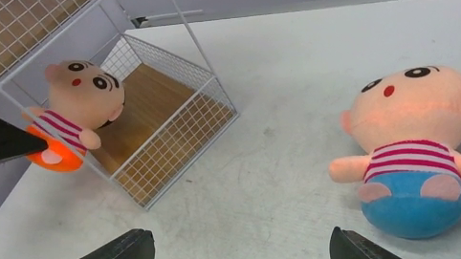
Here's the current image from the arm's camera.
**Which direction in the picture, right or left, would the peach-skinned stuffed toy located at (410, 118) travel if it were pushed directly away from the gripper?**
Right.

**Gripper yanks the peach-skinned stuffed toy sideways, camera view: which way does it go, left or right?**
Left.

